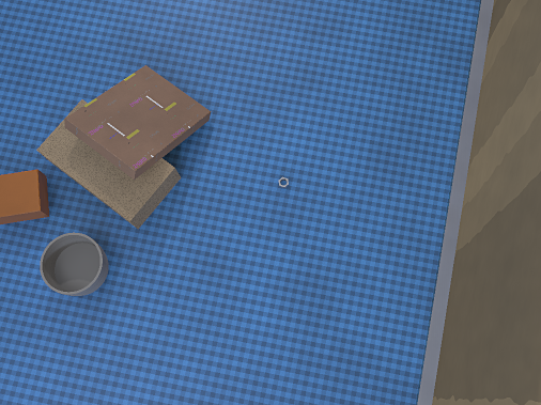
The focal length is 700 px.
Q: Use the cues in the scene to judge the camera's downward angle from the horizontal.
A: 74 deg.
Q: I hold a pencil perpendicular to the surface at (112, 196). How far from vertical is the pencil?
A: 0 deg.
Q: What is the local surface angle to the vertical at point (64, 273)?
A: 90 deg.
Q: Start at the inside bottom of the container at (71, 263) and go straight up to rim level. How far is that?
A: 27 millimetres.
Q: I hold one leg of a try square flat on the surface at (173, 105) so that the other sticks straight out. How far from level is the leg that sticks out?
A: 63 deg.
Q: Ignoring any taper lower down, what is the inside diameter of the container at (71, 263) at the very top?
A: 55 millimetres.
